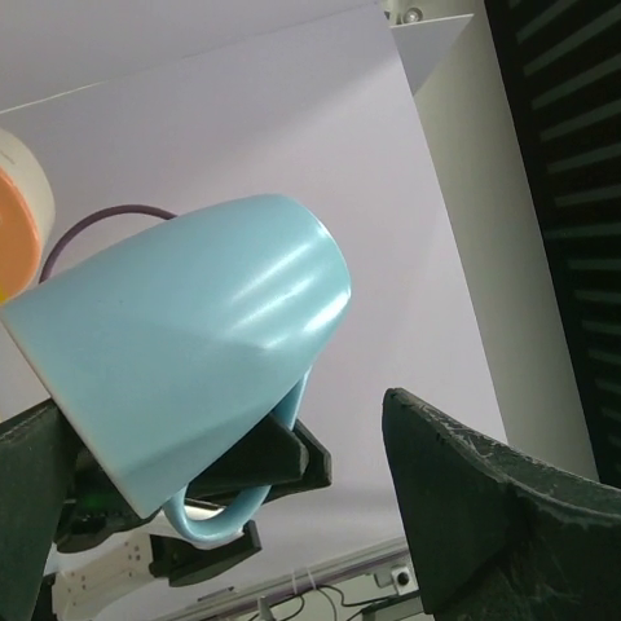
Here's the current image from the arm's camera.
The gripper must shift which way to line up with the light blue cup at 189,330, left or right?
Going by the photo, left.
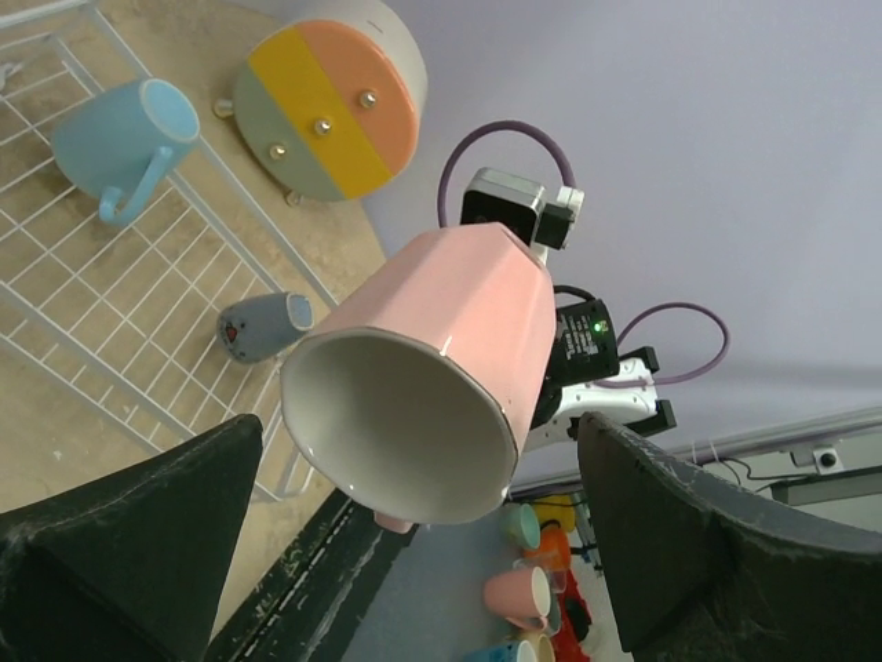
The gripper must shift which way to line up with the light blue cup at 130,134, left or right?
Going by the photo, left.
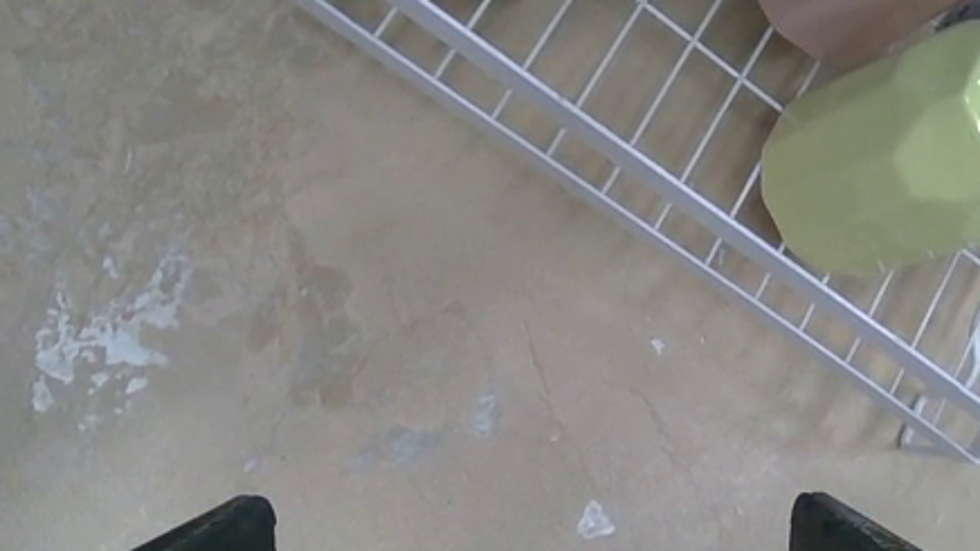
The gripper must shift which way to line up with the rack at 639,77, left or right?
Going by the photo, right.
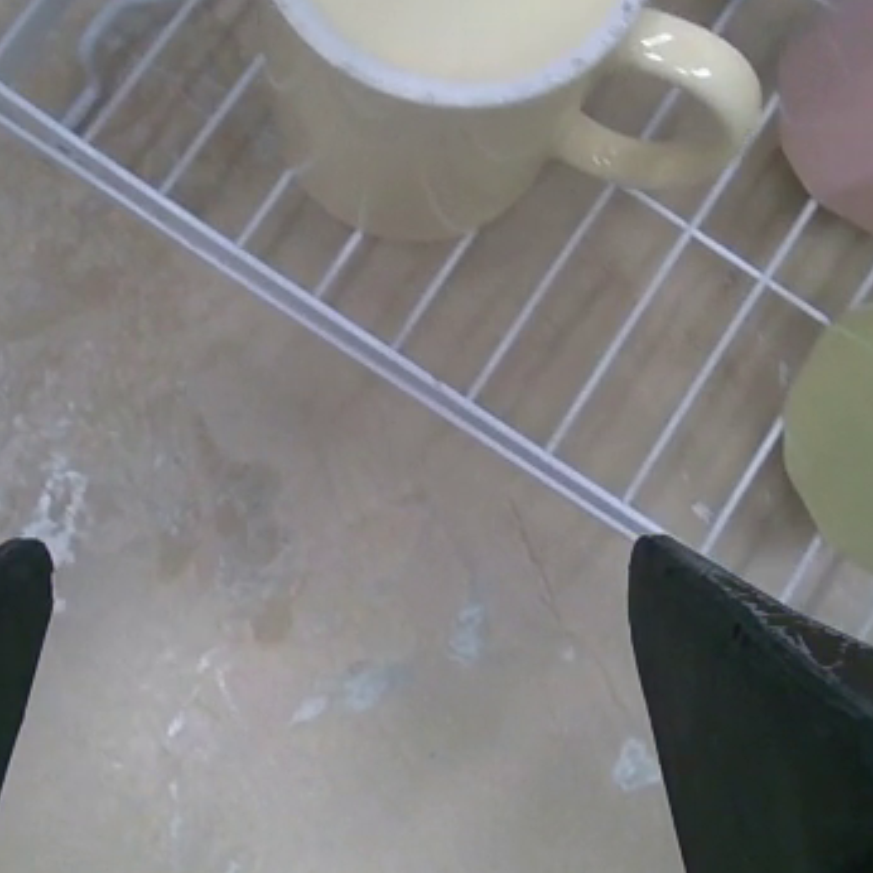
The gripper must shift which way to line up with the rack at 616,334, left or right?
Going by the photo, right.
